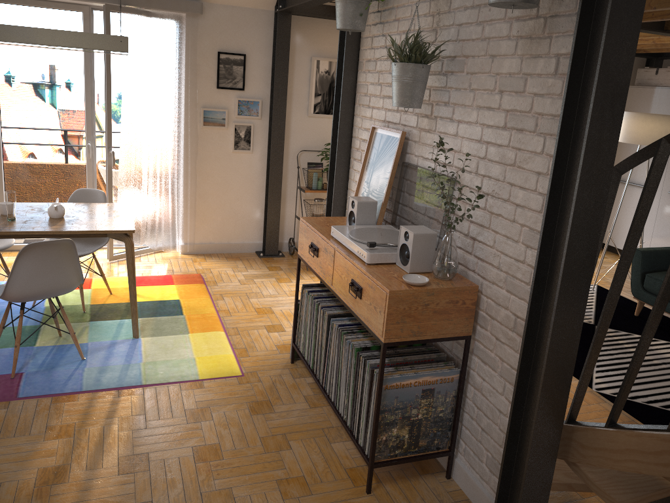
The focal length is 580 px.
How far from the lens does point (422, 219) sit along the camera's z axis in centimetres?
295

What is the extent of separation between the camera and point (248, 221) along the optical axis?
590cm

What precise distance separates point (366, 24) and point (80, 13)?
2930 millimetres

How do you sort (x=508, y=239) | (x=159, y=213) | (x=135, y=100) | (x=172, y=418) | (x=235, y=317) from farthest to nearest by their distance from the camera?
(x=159, y=213)
(x=135, y=100)
(x=235, y=317)
(x=172, y=418)
(x=508, y=239)

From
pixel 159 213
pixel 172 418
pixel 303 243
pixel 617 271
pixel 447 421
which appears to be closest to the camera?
pixel 617 271

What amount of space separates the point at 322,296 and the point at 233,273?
215 cm

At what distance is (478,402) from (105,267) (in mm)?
3784

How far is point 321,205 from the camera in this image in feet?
18.6

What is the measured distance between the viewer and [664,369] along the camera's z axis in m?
4.07

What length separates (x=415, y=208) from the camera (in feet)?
9.92

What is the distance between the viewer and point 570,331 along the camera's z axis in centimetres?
201

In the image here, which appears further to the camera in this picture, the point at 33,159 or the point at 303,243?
the point at 33,159

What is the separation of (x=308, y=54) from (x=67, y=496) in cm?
439

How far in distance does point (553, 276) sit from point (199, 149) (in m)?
4.17

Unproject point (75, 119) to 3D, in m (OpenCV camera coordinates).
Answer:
(-2.39, -0.99, 5.35)

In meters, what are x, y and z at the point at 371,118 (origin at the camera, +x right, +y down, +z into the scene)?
(0.23, -0.68, 3.61)

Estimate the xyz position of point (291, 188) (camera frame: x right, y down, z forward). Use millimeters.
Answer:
(-448, -390, 5967)

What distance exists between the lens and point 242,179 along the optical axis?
5.77 meters

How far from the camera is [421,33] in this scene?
2.73 metres

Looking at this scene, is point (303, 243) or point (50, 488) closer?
point (50, 488)

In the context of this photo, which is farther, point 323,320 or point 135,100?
point 135,100

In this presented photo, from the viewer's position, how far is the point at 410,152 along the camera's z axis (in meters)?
3.13

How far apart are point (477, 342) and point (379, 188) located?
109cm
